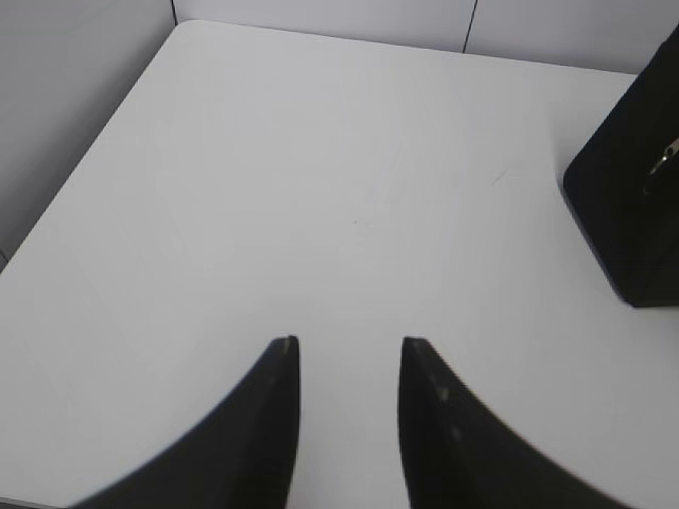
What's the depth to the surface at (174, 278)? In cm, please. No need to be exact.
41 centimeters
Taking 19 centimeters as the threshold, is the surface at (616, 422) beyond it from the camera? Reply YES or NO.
YES
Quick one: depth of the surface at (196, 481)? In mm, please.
66 millimeters
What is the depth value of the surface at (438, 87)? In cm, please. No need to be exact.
62 centimeters
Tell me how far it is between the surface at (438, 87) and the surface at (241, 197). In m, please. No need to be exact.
0.29 meters
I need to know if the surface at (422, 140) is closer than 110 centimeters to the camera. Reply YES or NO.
YES
